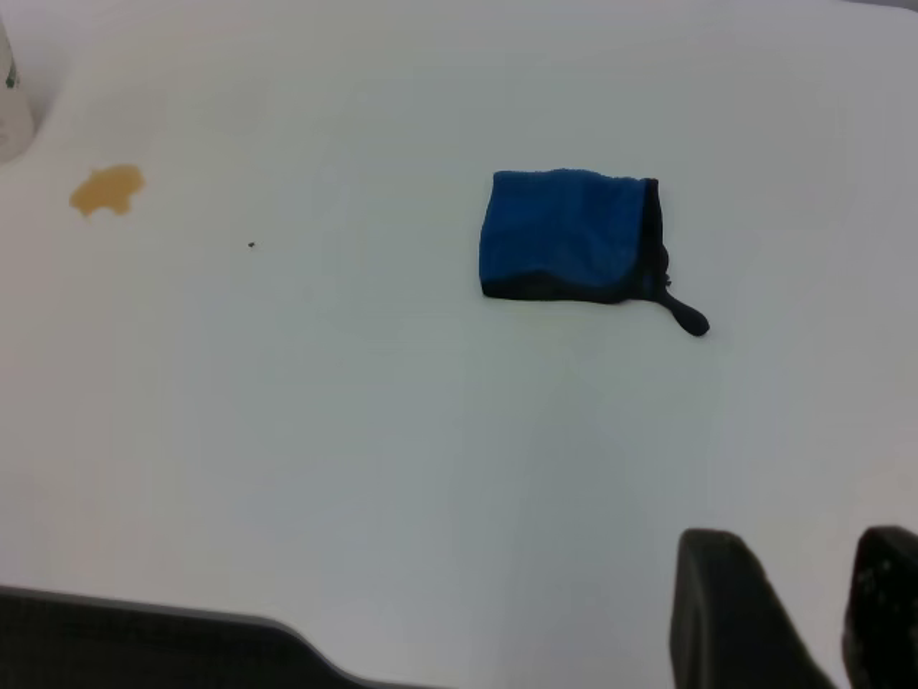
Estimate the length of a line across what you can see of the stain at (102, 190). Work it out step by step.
True size ≈ 4.5 cm
Edge pixels: (74, 192), (140, 189)
Size in the image = √((140 − 74)² + (192 − 189)²) = 66 px
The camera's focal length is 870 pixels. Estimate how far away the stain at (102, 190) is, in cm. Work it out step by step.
Depth = focal length × true size / size in the image = 870 × 4.5 / 66 = 59.3 cm
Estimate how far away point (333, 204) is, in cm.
61.8
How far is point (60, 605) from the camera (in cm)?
46.6
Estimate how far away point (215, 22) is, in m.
0.718
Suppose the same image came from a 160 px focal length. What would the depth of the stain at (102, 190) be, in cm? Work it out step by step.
Depth = focal length × true size / size in the image = 160 × 4.5 / 66 = 10.9 cm
